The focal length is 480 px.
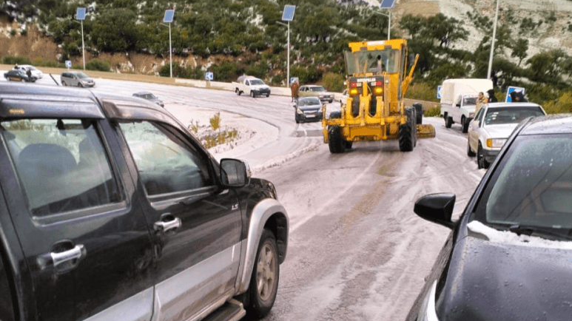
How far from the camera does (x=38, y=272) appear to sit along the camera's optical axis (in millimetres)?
1832

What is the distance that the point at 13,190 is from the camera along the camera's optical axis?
1.84 meters

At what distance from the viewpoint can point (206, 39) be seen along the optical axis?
7769 cm

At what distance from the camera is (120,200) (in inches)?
94.6

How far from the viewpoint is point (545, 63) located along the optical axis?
206 feet

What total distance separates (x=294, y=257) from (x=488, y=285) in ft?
11.7

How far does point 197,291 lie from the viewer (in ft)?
9.67

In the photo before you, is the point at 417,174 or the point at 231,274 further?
the point at 417,174

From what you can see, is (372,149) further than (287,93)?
No

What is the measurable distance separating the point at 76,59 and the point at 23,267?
85860 mm

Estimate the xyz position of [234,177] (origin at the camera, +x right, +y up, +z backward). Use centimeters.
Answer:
(-35, -12, -335)

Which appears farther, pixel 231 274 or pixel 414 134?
pixel 414 134

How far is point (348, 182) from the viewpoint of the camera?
10140mm

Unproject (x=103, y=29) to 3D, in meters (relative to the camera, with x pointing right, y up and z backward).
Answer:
(-29.86, 21.55, -79.18)

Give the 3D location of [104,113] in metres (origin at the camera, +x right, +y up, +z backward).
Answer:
(-0.93, 0.24, -2.48)

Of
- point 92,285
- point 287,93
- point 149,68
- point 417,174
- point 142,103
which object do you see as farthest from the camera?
point 149,68

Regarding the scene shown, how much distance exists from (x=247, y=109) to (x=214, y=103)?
5154mm

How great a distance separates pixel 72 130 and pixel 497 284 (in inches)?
81.4

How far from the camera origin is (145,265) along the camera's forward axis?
2.45 meters

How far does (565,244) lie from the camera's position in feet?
7.85

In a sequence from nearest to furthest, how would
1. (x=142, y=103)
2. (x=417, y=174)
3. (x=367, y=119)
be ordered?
(x=142, y=103) < (x=417, y=174) < (x=367, y=119)

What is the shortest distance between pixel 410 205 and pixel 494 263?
5764mm

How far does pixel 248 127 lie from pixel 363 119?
10952mm
